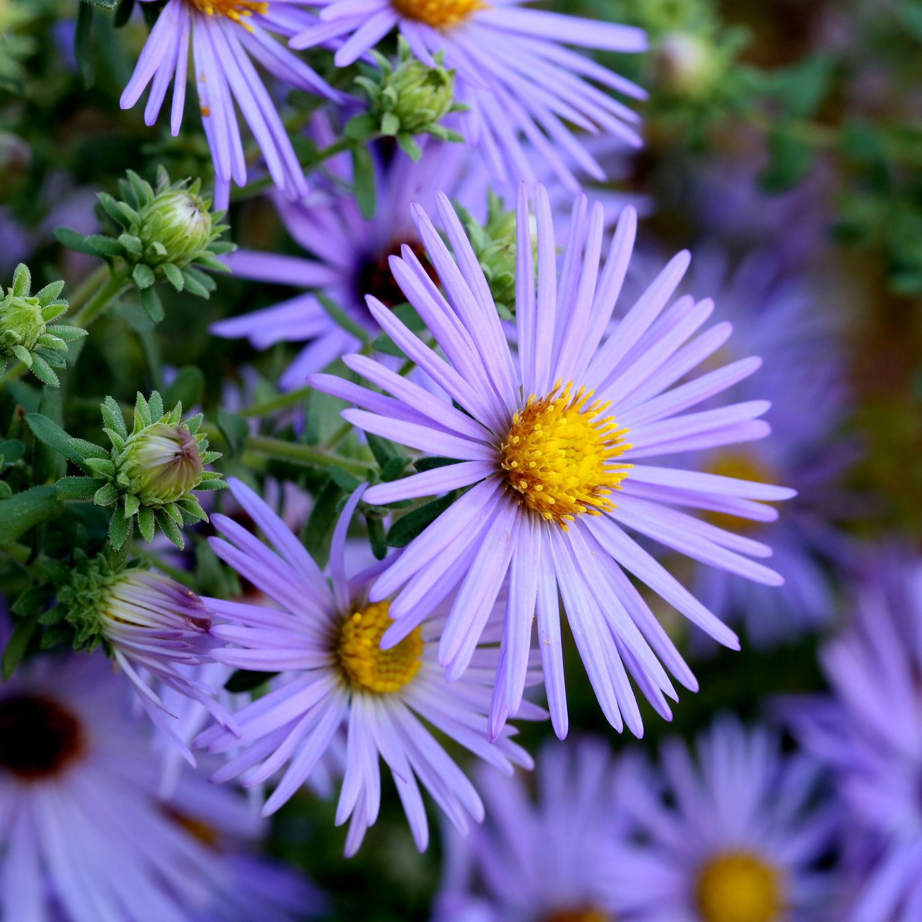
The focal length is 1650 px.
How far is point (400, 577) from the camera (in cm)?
10.5
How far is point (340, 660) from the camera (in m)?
0.121
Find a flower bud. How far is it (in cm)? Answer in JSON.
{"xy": [149, 470], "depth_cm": 10.6}
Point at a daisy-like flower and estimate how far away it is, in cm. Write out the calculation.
Pixel: (560, 458)
Endpoints: (523, 185), (619, 728)
Apparent size = sqrt((619 - 523)^2 + (728 - 185)^2) = 551 px
Actual size ≈ 3.9 cm
Distance from the camera = focal length * actual size / apparent size = 1650 * 3.9 / 551 = 11.7 cm
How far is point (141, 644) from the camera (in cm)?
11.1
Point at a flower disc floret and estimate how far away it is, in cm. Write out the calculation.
Pixel: (565, 456)
Endpoints: (557, 383), (565, 529)
Apparent size = sqrt((565 - 557)^2 + (529 - 383)^2) = 146 px
Actual size ≈ 1.1 cm
Distance from the camera = focal length * actual size / apparent size = 1650 * 1.1 / 146 = 12.4 cm
